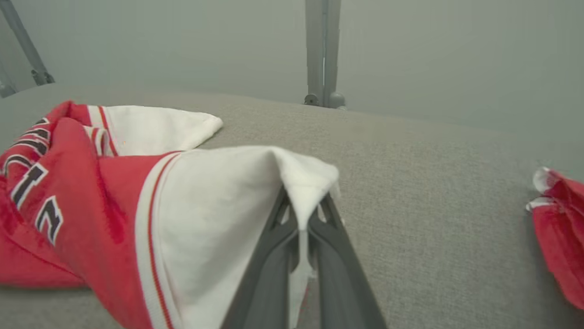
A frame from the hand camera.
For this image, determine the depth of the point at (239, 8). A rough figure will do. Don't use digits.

Twenty-six inches.

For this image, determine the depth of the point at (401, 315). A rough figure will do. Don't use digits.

Seven inches.

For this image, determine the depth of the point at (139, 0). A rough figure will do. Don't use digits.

Twenty-nine inches.

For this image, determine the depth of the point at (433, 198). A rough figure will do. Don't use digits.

Ten inches.

